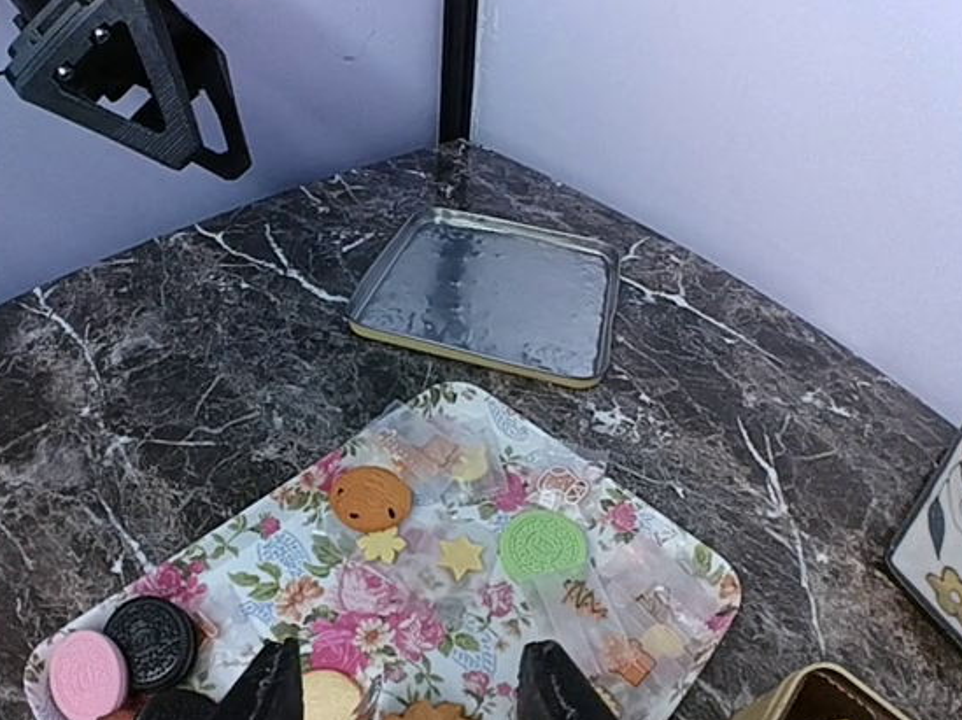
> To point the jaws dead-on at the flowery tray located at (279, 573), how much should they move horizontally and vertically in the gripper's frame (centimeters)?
6.4 centimeters left and 12.3 centimeters down
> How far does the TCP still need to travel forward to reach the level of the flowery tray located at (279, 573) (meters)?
0.143 meters
